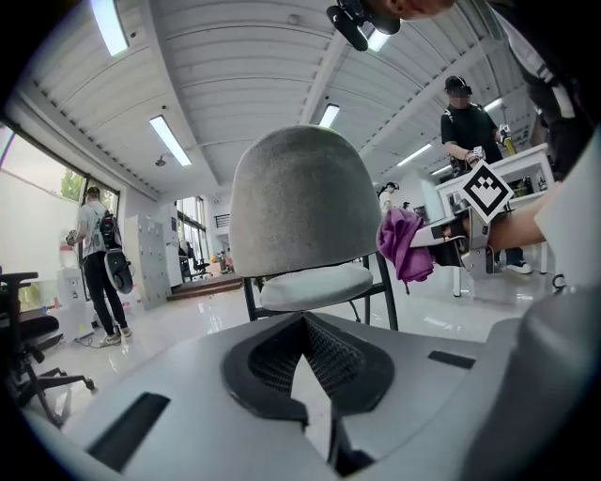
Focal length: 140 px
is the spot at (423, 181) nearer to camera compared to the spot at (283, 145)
No.
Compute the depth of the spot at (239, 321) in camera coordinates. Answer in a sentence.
The spot at (239, 321) sits about 1.34 metres away.
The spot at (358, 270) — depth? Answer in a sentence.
The camera is 0.52 metres from the spot at (358, 270).
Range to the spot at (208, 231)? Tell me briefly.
Roughly 4.78 metres from the viewpoint.
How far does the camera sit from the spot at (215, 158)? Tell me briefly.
About 2.66 metres.
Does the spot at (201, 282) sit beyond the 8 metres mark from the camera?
No.
